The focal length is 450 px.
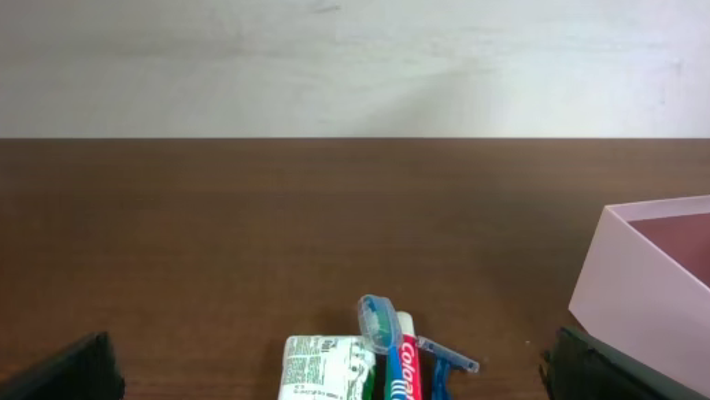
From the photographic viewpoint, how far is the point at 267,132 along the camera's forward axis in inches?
24.81

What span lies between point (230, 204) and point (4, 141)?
409 millimetres

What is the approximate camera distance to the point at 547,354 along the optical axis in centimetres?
30.9

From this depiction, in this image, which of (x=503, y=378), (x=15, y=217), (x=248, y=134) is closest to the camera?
(x=503, y=378)

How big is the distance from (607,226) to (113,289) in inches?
14.70

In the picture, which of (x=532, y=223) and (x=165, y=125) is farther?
(x=165, y=125)

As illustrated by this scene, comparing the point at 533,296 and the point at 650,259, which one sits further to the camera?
the point at 533,296

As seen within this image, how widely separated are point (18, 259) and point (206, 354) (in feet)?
0.74

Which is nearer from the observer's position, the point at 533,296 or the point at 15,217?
the point at 533,296

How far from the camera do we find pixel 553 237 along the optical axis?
428 millimetres

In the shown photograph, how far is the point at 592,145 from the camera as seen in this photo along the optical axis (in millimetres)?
613

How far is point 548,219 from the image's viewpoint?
1.498 ft

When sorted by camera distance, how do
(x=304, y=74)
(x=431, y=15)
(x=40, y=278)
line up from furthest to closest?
(x=304, y=74)
(x=431, y=15)
(x=40, y=278)

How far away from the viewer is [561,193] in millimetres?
501

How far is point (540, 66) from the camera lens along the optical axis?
584 millimetres

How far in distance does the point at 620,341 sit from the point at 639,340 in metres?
0.02

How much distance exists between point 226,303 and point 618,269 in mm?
278

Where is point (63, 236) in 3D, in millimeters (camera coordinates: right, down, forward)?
(-284, 35, 420)

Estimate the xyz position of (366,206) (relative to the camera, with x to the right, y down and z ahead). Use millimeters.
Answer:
(12, 6, 474)

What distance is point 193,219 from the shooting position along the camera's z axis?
0.45m

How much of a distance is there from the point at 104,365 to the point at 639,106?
0.70 metres

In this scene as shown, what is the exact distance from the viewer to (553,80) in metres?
0.59

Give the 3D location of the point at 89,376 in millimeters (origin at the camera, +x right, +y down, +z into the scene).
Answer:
(-51, 34, 82)
